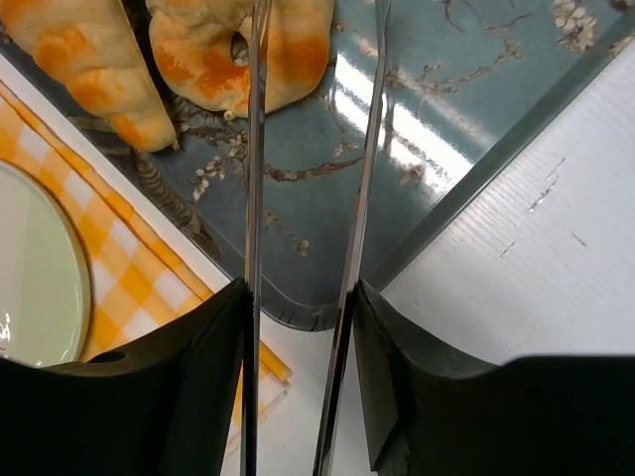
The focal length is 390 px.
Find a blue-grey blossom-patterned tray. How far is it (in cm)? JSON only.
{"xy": [486, 69], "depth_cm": 21.7}
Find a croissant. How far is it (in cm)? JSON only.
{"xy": [80, 40], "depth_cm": 20.4}
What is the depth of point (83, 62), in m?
0.21
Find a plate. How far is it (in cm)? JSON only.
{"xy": [45, 285], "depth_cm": 29.6}
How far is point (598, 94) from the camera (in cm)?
20.7
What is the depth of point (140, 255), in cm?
27.1
